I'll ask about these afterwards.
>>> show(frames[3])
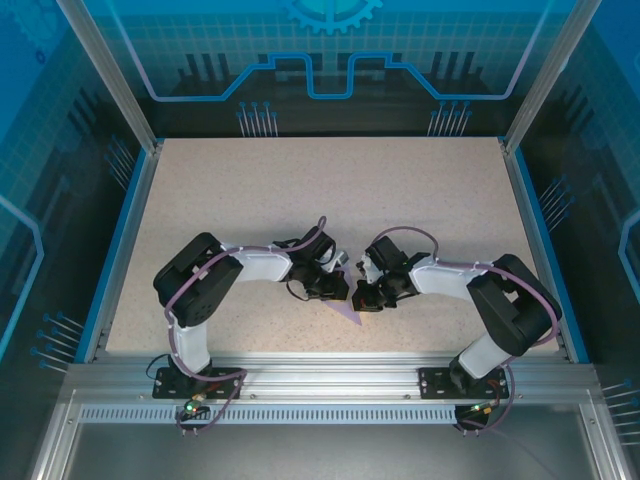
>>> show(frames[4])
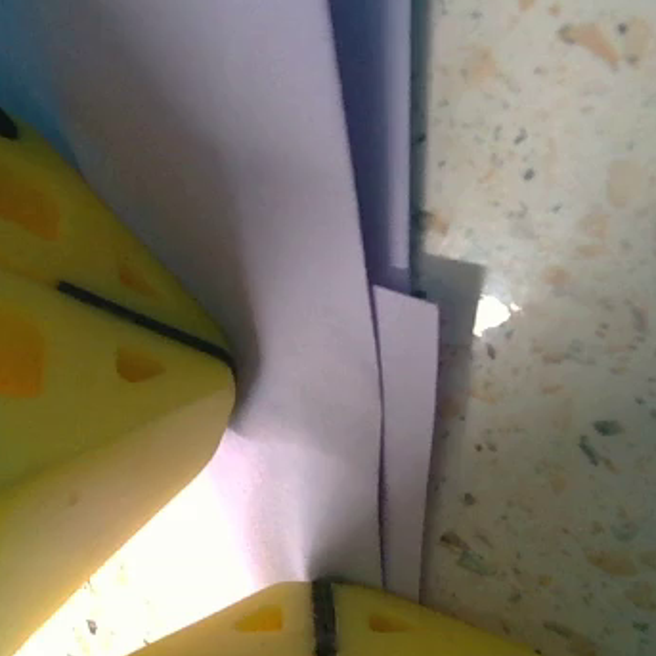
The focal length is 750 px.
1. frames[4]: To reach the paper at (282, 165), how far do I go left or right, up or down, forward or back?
left 5 mm, then up 56 mm, then forward 4 mm
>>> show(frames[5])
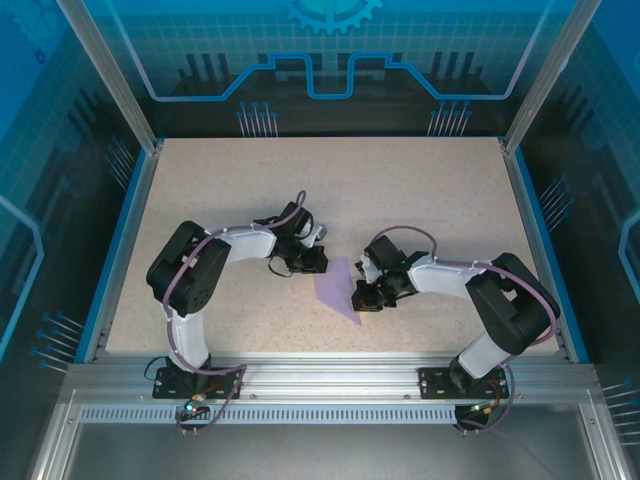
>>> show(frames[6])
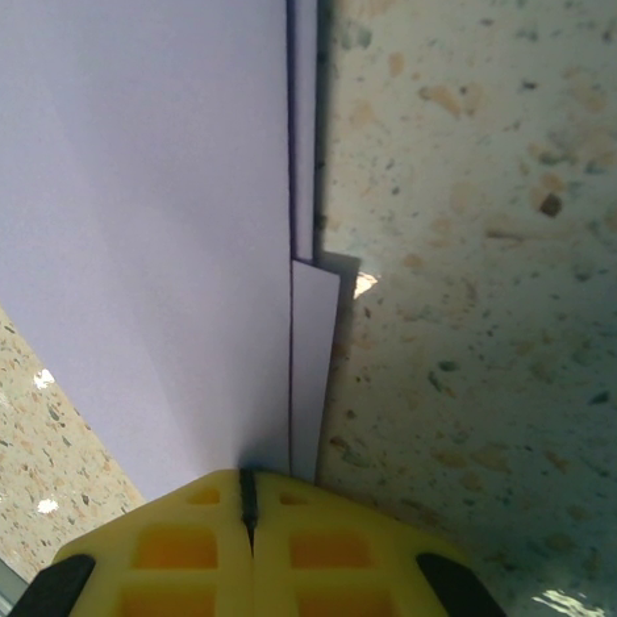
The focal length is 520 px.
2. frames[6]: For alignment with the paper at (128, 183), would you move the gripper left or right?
left
